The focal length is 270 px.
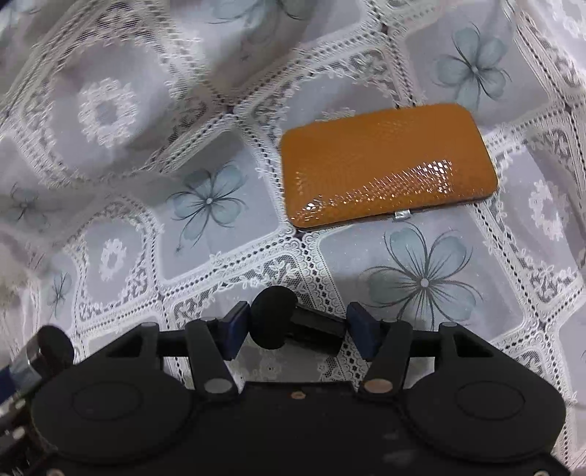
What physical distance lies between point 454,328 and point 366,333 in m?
0.036

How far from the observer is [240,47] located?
10.6 cm

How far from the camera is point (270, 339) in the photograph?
135 millimetres

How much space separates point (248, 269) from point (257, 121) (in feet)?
0.310

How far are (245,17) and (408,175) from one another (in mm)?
125

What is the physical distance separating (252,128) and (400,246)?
114 mm

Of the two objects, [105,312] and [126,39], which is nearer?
[126,39]

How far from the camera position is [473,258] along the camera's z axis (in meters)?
0.144

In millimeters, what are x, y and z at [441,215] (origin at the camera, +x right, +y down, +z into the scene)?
(89, -17, 155)

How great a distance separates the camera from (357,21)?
10.7cm

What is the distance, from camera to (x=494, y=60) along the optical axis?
0.379ft

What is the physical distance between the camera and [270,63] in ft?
0.391

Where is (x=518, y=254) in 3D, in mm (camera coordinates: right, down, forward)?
(141, 7, 135)

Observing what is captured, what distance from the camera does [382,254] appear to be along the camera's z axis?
16.1cm

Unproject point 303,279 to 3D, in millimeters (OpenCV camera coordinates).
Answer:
(3, 23, 168)

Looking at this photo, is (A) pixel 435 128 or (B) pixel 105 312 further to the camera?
(B) pixel 105 312

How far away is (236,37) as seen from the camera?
10.2 centimetres

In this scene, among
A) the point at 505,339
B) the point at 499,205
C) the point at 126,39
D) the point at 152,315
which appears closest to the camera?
the point at 126,39

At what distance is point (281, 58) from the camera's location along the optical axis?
0.119 meters

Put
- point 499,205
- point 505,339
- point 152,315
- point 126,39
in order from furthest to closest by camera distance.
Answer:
point 152,315 → point 499,205 → point 505,339 → point 126,39

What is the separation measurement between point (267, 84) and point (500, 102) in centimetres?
16.1

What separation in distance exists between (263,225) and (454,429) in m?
0.166

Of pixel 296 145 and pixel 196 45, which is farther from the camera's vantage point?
pixel 296 145
